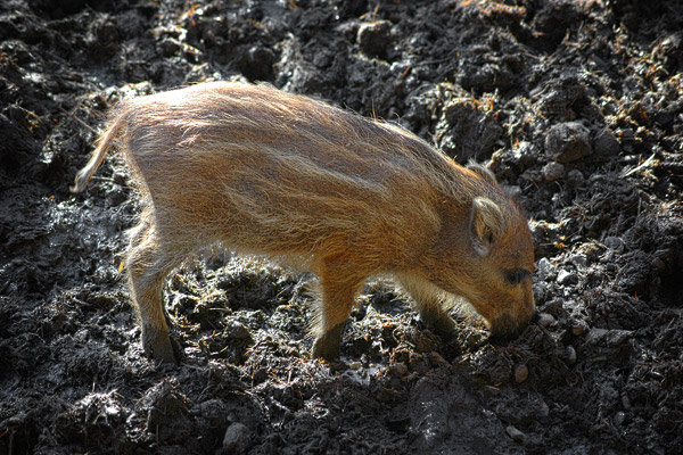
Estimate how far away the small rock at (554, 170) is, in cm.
408.2
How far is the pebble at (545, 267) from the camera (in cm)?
378.1
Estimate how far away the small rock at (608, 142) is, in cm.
408.2
